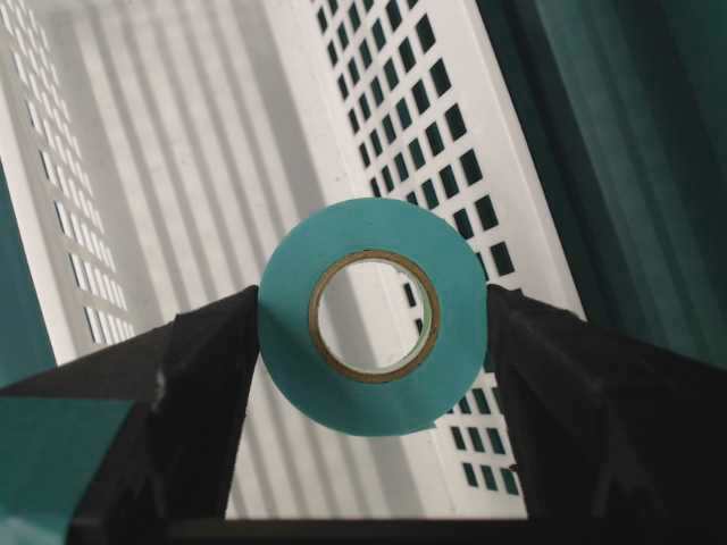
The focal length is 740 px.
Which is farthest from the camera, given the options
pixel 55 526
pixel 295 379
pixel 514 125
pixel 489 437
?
pixel 489 437

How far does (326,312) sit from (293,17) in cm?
13.9

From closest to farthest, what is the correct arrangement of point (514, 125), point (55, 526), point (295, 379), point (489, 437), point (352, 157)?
1. point (55, 526)
2. point (295, 379)
3. point (514, 125)
4. point (489, 437)
5. point (352, 157)

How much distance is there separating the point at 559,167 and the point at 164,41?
0.628 feet

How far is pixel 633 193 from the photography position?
350 mm

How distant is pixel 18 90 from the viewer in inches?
7.72

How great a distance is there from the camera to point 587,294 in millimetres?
349

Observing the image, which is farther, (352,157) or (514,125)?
(352,157)

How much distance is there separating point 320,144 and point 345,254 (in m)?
0.189

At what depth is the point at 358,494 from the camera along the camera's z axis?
317 mm

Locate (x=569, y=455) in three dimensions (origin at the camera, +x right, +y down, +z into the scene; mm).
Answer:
(34, 28, 120)

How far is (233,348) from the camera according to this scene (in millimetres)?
131

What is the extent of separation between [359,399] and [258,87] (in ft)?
0.704

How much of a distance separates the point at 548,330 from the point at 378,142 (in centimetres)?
20.1

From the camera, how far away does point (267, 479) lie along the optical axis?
30.8 centimetres

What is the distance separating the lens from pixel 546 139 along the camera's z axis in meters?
0.354

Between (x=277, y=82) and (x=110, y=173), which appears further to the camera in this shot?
(x=277, y=82)

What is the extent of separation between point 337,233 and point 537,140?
0.728ft

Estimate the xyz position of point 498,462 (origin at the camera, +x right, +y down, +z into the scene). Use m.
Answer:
(0.055, 0.071, 0.290)

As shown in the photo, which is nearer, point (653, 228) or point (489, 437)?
point (489, 437)

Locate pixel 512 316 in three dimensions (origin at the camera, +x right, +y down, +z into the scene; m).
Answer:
(0.028, 0.006, 0.132)

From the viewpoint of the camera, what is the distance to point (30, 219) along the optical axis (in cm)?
17.8

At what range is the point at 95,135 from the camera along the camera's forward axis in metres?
0.312
